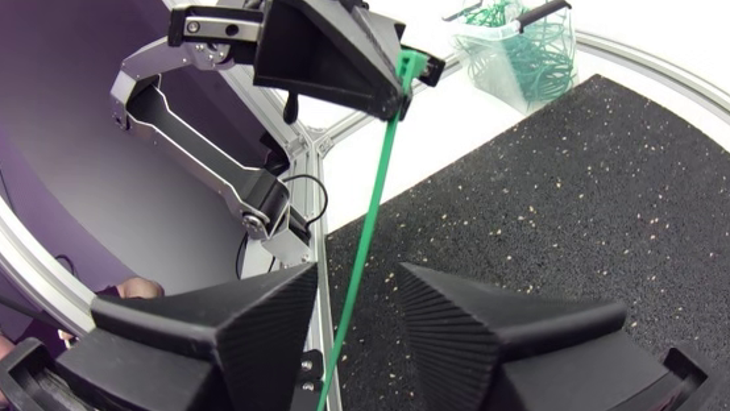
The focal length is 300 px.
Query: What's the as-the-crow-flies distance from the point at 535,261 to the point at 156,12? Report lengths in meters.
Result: It's about 3.204 m.
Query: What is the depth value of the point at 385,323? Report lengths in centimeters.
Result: Roughly 33.5 cm.
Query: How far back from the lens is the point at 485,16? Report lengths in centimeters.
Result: Maybe 45.6 cm.
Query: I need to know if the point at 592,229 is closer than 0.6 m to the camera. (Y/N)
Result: Y
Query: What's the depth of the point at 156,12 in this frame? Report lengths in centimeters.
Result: Close to 183.0 cm.
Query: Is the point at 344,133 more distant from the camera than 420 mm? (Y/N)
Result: Y
